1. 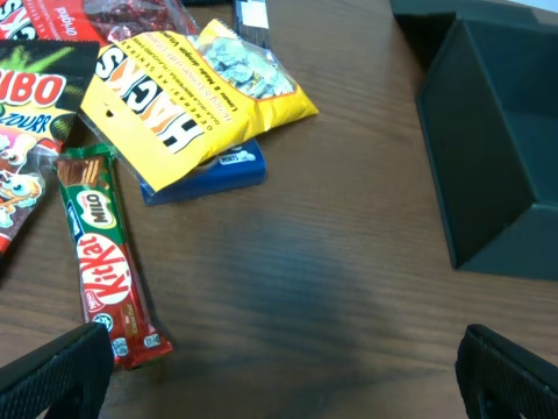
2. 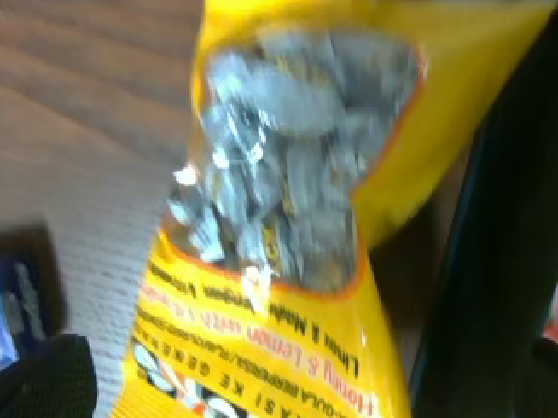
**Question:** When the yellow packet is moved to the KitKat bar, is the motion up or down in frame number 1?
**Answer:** down

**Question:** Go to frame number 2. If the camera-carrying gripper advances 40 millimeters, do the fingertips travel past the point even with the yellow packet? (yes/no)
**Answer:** No

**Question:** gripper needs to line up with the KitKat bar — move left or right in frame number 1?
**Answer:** left

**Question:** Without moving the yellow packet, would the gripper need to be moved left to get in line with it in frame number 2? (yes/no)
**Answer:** No

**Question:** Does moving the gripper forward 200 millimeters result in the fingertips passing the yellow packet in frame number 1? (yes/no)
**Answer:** Yes

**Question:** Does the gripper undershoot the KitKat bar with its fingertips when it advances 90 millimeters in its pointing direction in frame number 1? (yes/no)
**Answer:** No

